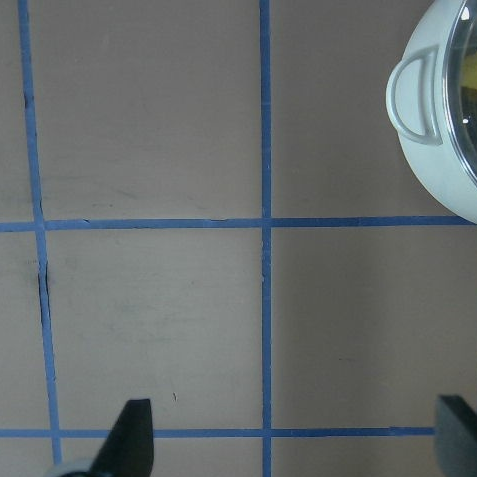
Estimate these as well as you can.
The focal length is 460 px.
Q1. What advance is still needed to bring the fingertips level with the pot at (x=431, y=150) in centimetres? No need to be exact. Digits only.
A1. 23

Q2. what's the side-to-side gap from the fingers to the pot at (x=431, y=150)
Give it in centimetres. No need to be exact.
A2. right: 13

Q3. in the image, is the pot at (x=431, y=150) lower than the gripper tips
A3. no

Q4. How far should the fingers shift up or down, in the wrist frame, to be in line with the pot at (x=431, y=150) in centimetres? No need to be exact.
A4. up: 11

